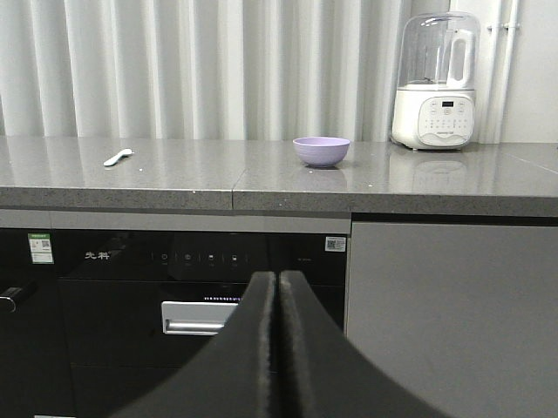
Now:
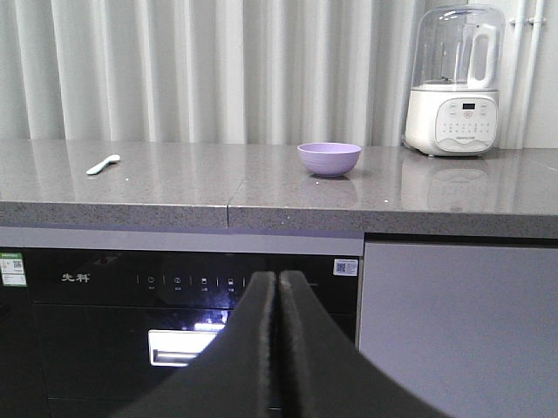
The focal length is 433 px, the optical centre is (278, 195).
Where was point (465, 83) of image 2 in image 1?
[445, 83]
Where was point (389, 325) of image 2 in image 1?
[374, 295]
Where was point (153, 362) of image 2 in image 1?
[165, 331]
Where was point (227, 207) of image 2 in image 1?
[231, 191]
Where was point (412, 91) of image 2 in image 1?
[398, 91]
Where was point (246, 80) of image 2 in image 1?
[245, 81]
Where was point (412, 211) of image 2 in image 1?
[392, 193]
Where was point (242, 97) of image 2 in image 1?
[242, 96]
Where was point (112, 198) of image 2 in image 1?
[130, 184]
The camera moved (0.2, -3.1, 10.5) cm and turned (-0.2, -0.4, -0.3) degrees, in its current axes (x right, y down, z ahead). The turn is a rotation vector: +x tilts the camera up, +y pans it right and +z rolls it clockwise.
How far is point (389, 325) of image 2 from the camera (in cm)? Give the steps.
In image 1: (374, 295)
Lens distortion: small
Without the rotation = (374, 295) rotated by (0.2, 0.4, 0.3) degrees = (377, 294)
Shift in y = 294 - 325 = -31 px
Pixels from centre = 294 - 195 = 99 px
Depth = (focal length * move down - pixels from centre * move ahead) / shift = (433 * (-3.1) - 99 * 10.5) / (-31) = (-1342.3 - 1039.5) / (-31) = -2381.8 / (-31) = 76.8 cm
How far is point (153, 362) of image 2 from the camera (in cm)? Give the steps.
In image 1: (165, 331)
Lens distortion: small
Without the rotation = (165, 331) rotated by (0.2, 0.4, 0.3) degrees = (168, 329)
Shift in y = 329 - 362 = -33 px
Pixels from centre = 329 - 195 = 134 px
Depth = (focal length * move down - pixels from centre * move ahead) / shift = (433 * (-3.1) - 134 * 10.5) / (-33) = (-1342.3 - 1407) / (-33) = -2749.3 / (-33) = 83.3 cm
